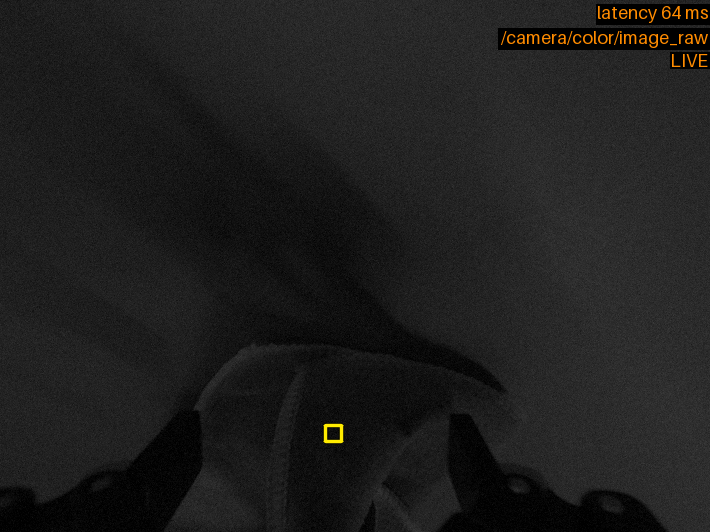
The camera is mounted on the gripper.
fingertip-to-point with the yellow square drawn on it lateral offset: Right by 0.3 cm.
